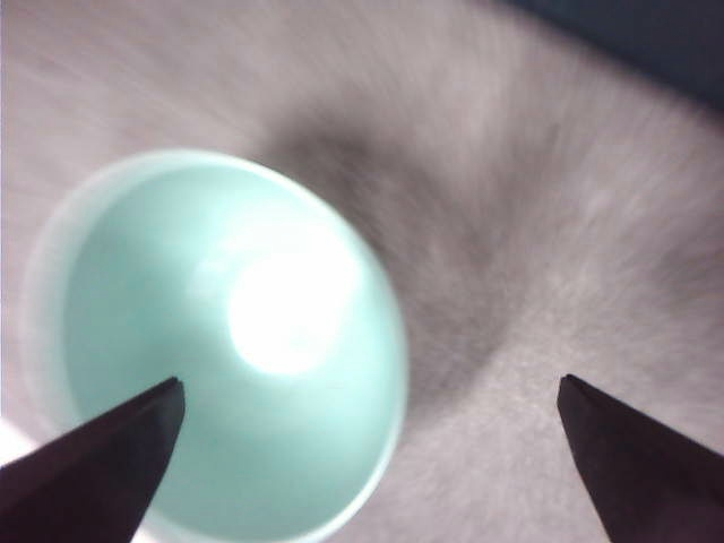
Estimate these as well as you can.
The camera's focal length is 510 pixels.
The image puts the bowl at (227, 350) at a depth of 20.0 cm.
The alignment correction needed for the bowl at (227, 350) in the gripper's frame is 5.7 cm to the left and 2.9 cm down.
